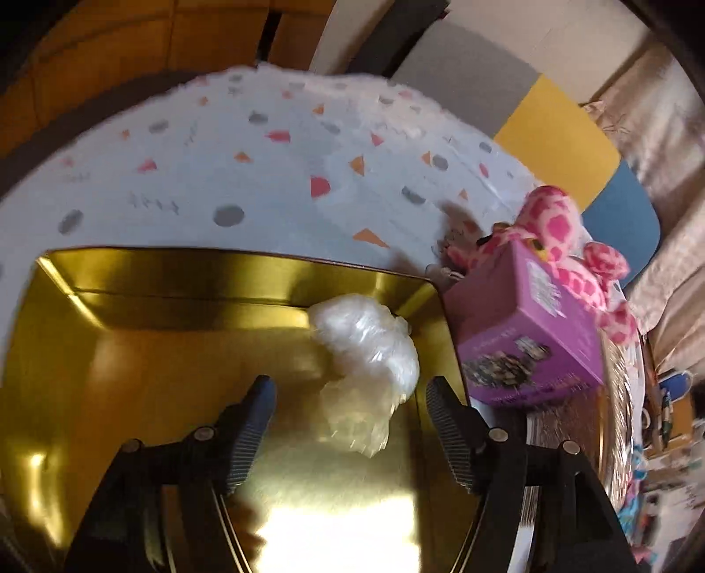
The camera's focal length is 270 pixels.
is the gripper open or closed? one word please open
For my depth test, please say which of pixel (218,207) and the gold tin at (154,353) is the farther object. pixel (218,207)
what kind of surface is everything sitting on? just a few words a table with a patterned white cloth
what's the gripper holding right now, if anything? nothing
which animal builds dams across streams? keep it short a beaver
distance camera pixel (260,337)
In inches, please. 6.7 inches
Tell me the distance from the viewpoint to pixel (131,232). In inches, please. 6.7 inches
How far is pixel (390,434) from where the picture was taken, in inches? 6.6 inches
